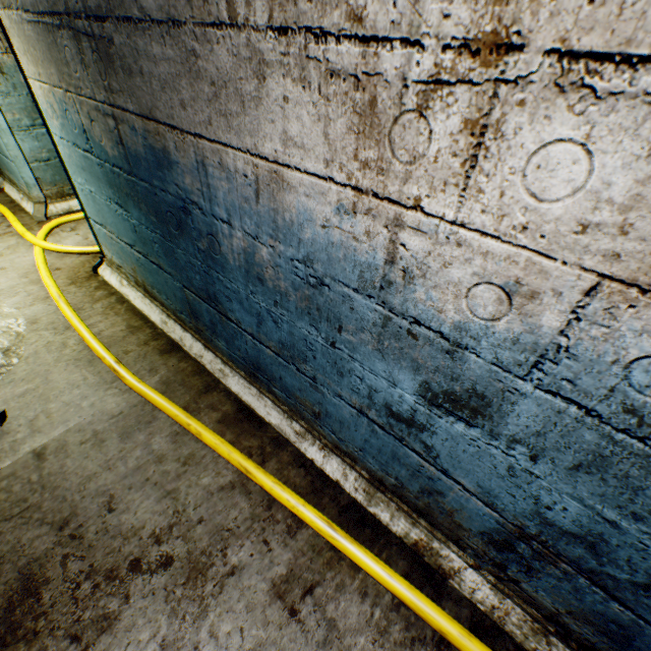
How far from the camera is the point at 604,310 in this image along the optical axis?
694 mm

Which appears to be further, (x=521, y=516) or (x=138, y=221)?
(x=138, y=221)

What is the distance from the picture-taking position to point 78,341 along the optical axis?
2.59 m

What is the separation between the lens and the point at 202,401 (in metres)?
2.24

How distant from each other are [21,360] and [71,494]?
4.20 ft

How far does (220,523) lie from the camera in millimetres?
1698

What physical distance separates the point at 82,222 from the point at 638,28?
5105 millimetres

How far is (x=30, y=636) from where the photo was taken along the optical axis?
4.43 feet

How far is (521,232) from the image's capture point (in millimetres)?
726

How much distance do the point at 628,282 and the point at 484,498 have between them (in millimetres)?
953

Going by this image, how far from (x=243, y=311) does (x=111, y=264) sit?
2132 mm

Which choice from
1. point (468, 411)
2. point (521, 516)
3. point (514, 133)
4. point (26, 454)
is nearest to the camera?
point (514, 133)

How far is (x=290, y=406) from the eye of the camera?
200cm

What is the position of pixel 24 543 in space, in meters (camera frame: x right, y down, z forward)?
(-1.46, 1.06, 1.58)

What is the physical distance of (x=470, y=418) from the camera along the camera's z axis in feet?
3.58

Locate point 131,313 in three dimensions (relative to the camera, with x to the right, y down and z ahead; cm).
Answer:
(-171, -10, 287)

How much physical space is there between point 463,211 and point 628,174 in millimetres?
291

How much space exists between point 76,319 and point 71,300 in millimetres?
419

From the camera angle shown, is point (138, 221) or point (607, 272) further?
point (138, 221)

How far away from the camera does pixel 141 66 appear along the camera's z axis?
133 centimetres

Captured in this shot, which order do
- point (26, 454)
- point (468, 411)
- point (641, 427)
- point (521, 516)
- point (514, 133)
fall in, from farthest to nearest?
point (26, 454) > point (521, 516) > point (468, 411) > point (641, 427) > point (514, 133)

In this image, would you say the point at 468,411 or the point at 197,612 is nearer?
the point at 468,411

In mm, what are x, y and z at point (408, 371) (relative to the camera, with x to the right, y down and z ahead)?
(299, 167, 1176)
